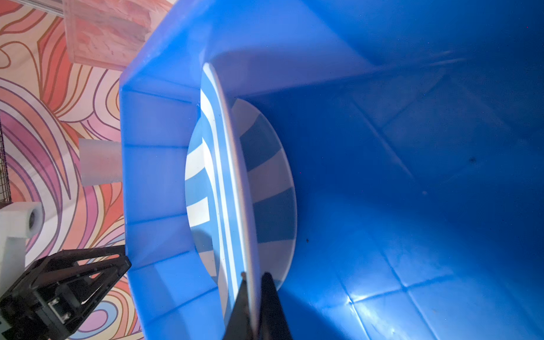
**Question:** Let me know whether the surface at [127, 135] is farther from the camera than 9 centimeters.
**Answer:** Yes.

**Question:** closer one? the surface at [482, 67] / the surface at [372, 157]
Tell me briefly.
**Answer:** The surface at [482, 67] is closer to the camera.

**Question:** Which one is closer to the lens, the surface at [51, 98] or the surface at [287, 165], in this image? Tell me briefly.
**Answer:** The surface at [287, 165] is the nearer one.

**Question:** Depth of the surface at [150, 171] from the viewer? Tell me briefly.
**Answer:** Estimated at 25.2 centimeters.

